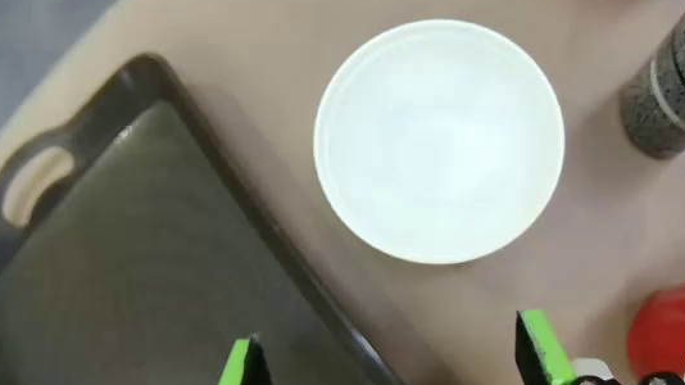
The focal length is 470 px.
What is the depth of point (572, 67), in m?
0.24
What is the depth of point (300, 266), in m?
0.22
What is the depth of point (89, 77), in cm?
30.0
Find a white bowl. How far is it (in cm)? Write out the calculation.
Location: (439, 123)
Edge pixels: (314, 141), (563, 141)
Apparent size = 563 − 314 = 249 px
Physical size ≈ 10.9 cm
Depth = focal length × physical size / apparent size = 470 × 10.9 / 249 = 20.6 cm
